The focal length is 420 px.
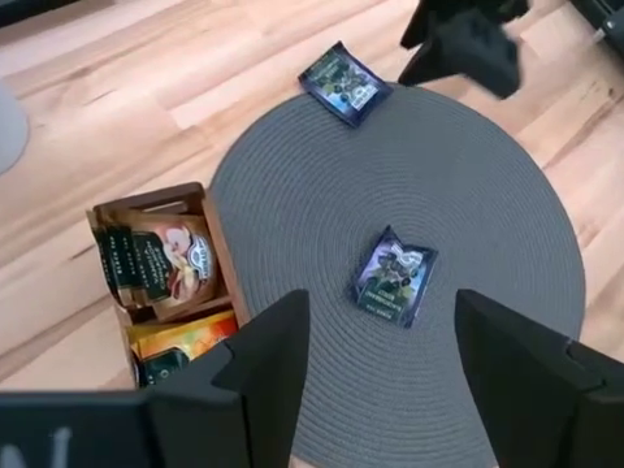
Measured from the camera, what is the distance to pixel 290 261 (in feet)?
1.178

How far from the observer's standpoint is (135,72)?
387 mm

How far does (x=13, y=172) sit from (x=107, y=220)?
139 mm

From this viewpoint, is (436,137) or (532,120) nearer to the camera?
(436,137)

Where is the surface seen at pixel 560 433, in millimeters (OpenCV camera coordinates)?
(38, 30, 60)

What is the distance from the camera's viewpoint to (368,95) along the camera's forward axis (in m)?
0.410

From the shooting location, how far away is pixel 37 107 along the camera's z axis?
36.1 cm

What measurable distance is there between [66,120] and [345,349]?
0.975 feet

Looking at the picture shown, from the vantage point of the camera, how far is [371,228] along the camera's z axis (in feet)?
1.252

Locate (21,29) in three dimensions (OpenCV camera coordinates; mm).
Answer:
(-247, -175, 379)

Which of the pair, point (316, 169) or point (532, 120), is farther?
point (532, 120)

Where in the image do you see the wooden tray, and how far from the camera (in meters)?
[168,278], 0.277 meters

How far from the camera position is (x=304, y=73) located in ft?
1.359

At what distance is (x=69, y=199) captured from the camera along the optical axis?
344mm

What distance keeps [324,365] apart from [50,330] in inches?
7.95

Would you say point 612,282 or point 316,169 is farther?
point 612,282

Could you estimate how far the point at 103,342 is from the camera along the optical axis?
318mm

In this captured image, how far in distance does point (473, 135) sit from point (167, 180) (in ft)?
1.007
